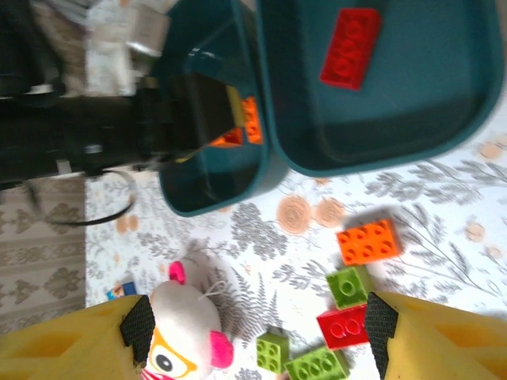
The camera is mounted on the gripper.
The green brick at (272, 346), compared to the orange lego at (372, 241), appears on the left side in the image.
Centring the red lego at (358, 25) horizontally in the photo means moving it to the left.
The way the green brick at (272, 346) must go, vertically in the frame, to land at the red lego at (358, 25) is up.
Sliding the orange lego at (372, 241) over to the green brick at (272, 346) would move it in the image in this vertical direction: down.
